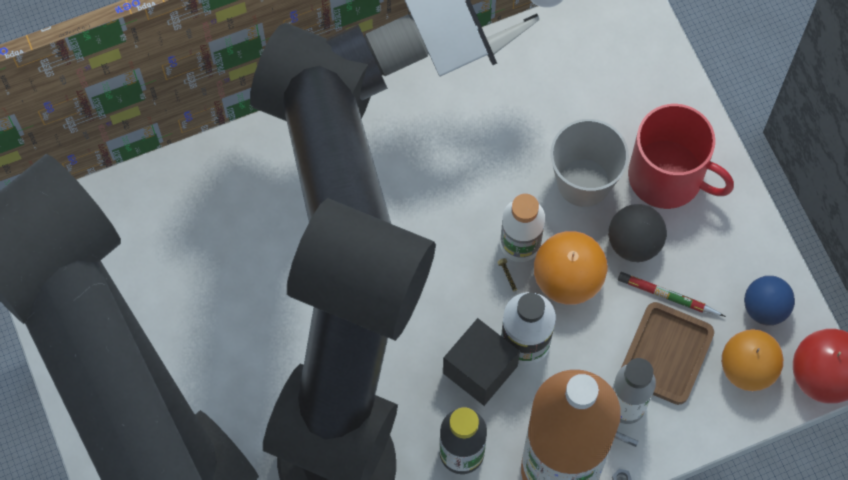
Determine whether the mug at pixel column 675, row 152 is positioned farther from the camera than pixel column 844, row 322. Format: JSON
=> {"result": false}
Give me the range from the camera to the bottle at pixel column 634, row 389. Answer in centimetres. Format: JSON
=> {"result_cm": 197}
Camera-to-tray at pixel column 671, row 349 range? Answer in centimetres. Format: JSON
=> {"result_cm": 210}
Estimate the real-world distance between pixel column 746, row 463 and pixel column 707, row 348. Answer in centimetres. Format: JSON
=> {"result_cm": 82}
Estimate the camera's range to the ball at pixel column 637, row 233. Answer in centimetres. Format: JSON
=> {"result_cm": 209}
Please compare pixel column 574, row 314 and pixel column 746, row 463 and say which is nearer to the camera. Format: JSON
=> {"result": "pixel column 574, row 314"}
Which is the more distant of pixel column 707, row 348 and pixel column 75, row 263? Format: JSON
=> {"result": "pixel column 707, row 348"}
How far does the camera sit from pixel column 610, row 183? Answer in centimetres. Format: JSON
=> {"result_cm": 209}
